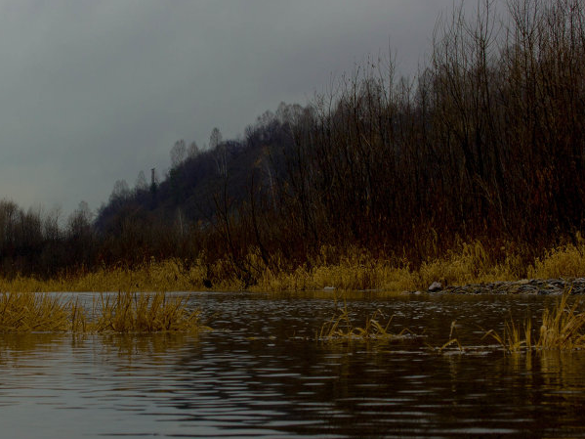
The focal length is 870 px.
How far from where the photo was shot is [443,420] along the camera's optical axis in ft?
10.5

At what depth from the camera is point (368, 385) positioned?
13.9 feet

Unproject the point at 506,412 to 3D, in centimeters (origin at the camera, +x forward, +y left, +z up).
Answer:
(340, -81, -73)

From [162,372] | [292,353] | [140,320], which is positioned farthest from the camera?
[140,320]

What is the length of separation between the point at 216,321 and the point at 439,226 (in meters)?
9.82

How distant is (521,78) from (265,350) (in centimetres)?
1481

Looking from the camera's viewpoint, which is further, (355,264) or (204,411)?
(355,264)

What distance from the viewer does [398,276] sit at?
17.8 metres

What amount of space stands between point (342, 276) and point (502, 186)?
395 centimetres

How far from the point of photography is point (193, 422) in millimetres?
3257

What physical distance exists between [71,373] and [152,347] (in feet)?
5.88

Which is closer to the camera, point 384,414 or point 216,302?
point 384,414

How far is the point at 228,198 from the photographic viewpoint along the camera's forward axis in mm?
24038

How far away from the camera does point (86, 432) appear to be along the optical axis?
3.04 metres

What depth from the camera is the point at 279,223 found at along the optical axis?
2239cm

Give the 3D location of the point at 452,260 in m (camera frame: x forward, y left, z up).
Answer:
(17.37, -3.13, -0.80)

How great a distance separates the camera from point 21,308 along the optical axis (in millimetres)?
9131

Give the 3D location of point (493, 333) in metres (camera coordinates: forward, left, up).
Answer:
(7.02, -1.58, -0.90)

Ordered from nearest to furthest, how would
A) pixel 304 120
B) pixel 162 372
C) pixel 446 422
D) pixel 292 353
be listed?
pixel 446 422, pixel 162 372, pixel 292 353, pixel 304 120

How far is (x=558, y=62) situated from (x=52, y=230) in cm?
3638

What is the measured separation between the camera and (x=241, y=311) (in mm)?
11649

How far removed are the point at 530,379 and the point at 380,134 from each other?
54.8 ft

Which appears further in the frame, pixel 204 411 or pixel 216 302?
pixel 216 302
